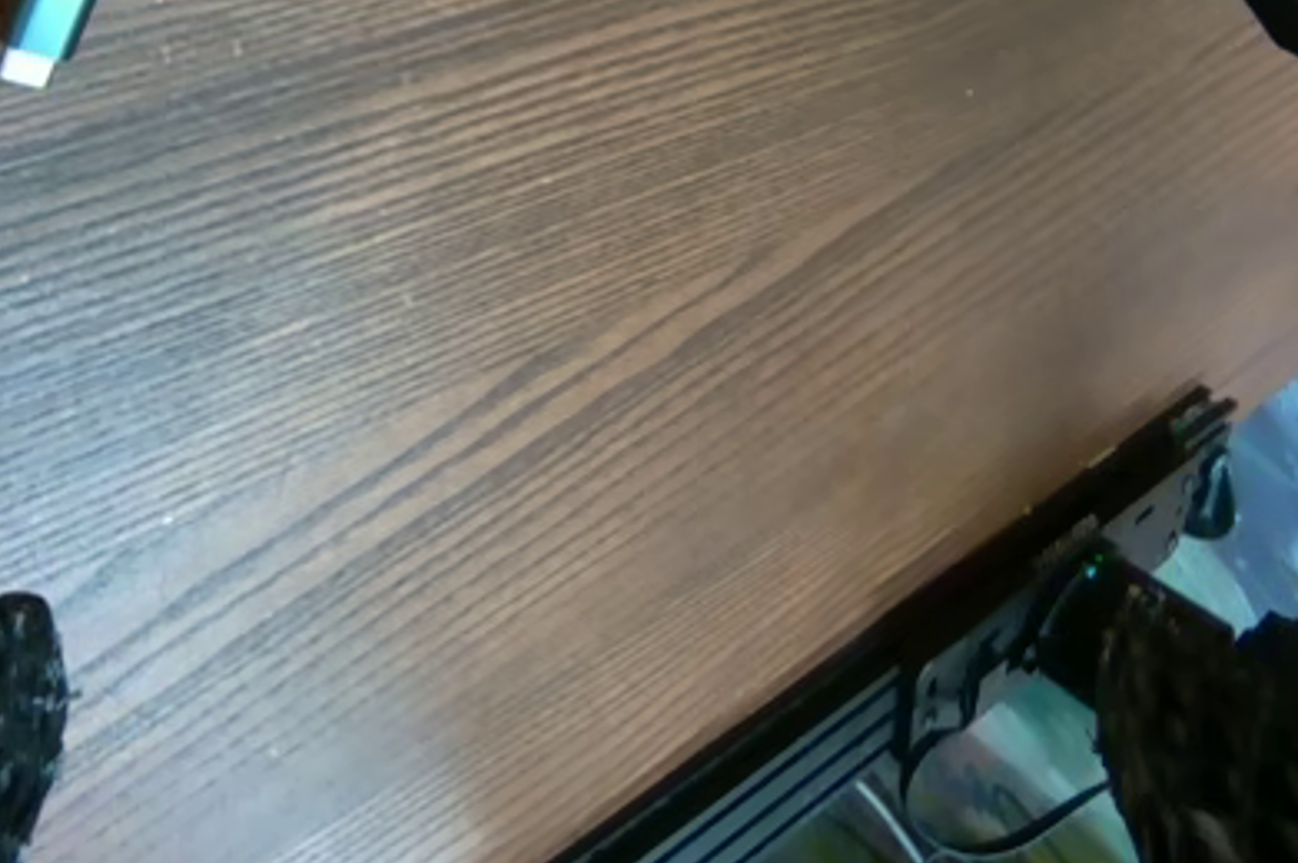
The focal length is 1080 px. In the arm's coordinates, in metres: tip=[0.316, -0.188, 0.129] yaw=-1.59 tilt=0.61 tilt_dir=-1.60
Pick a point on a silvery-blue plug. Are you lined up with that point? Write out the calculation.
Silvery-blue plug: pixel (44, 18)
Going straight down, the gripper lands at: (149, 173)
Offset right in the image ≈ -0.014 m
Offset up in the image ≈ 0.033 m
Image right, in the arm's axes = (cos(yaw), sin(yaw)) = (cos(-1.59), sin(-1.59)) = (-0.019, -1.000)
Image up, in the arm's axes = (-sin(yaw), cos(yaw)) = (1.000, -0.019)
Move = offset right × image right + offset up × image up = -0.014 × (-0.019, -1.000) + 0.033 × (1.000, -0.019) = (0.033, 0.013) m
Goal = tip + move = (0.316, -0.188) + (0.033, 0.013) = (0.349, -0.175) m
Distance to move = √(0.033² + 0.013²) = 0.035 m
Lined up (within 0.02 m)? 0.035 ≥ 0.02, so no
